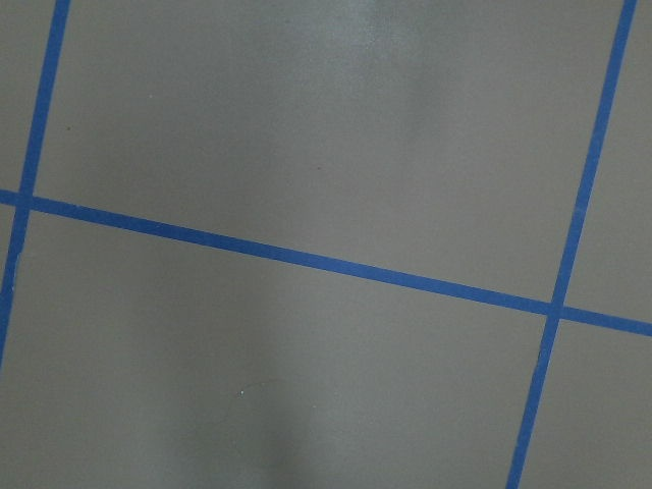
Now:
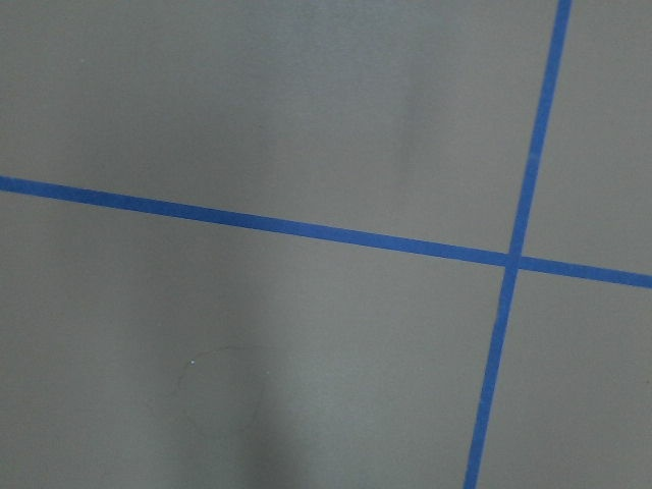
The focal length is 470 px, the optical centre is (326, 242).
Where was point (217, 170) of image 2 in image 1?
[272, 211]
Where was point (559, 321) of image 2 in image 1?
[597, 371]
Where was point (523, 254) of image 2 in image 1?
[566, 304]
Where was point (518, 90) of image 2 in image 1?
[567, 145]
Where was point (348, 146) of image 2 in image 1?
[400, 192]
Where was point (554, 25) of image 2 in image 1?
[604, 85]
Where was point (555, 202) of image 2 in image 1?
[598, 255]
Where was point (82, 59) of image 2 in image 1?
[147, 98]
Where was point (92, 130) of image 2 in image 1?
[152, 167]
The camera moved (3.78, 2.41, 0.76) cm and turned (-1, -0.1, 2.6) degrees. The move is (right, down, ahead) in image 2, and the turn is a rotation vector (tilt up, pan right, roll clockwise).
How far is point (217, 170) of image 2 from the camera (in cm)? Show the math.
Same point in image 1: (272, 211)
Lens distortion: small
Without the rotation = (272, 211) rotated by (1, 0.1, -2.6) degrees = (271, 205)
Parallax in x = 271 − 217 = 54 px
Pixels from centre = 271 − 326 = -55 px
Depth = (focal length × move right − pixels from centre × move ahead) ÷ parallax = (470 × 3.78 − (-55) × 0.76) ÷ 54 = (1776.6 − (-41.8)) ÷ 54 = 1818.4 ÷ 54 = 33.7 cm
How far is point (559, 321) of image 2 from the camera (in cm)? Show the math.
Same point in image 1: (597, 371)
Lens distortion: small
Without the rotation = (597, 371) rotated by (1, 0.1, -2.6) degrees = (602, 350)
Parallax in x = 602 − 559 = 43 px
Pixels from centre = 602 − 326 = 276 px
Depth = (focal length × move right − pixels from centre × move ahead) ÷ parallax = (470 × 3.78 − 276 × 0.76) ÷ 43 = (1776.6 − 209.76) ÷ 43 = 1566.84 ÷ 43 = 36.4 cm
